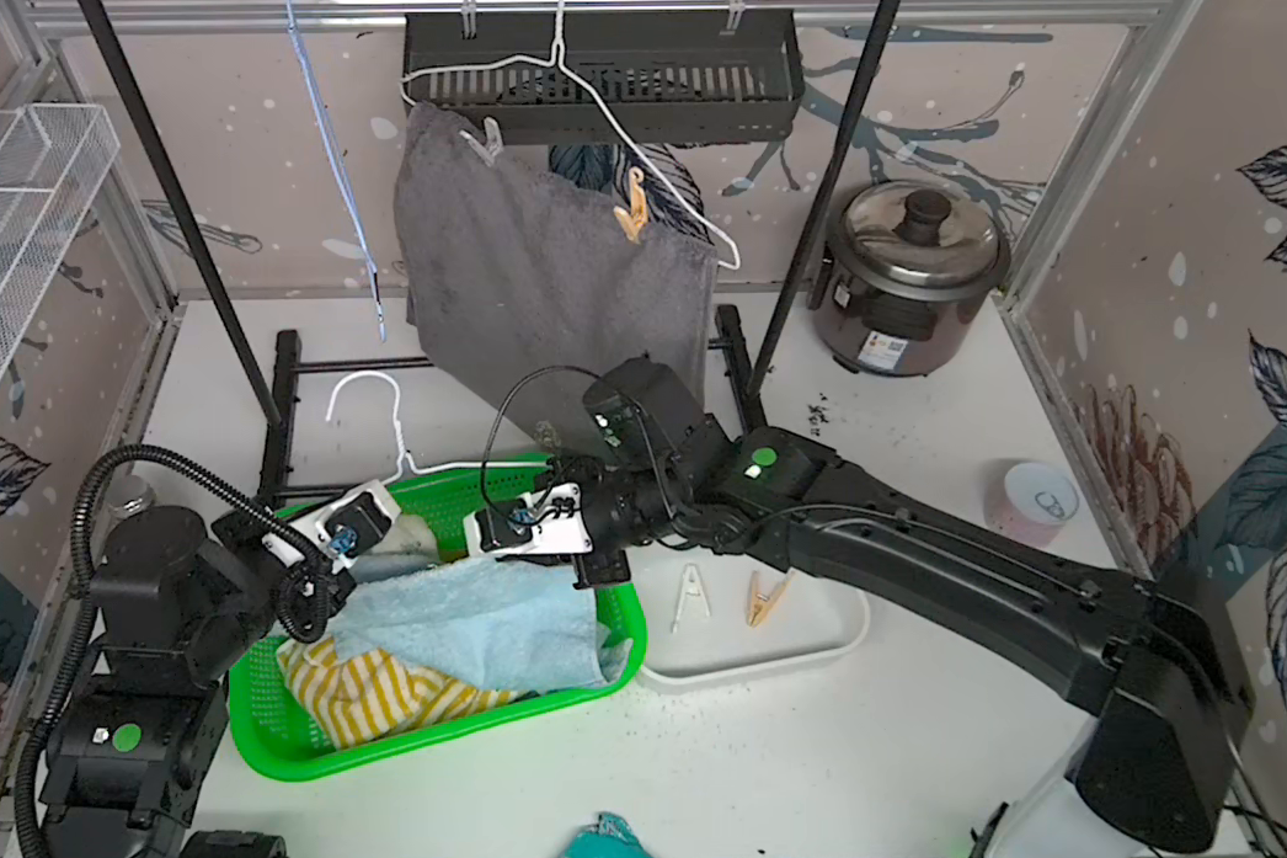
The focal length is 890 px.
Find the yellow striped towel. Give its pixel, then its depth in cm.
(353, 693), 81.8 cm
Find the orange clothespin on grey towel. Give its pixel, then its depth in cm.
(633, 220), 75.5 cm
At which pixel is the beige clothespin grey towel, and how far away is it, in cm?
(492, 147), 81.8 cm
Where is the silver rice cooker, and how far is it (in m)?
(911, 265), 1.005 m
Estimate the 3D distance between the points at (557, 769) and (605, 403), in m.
0.425
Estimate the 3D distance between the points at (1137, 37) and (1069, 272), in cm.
31.6
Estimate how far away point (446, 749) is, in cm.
76.1
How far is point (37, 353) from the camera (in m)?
1.015
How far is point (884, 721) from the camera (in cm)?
87.2
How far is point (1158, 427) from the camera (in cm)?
98.0
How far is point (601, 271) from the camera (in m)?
0.837
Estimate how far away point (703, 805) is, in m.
0.825
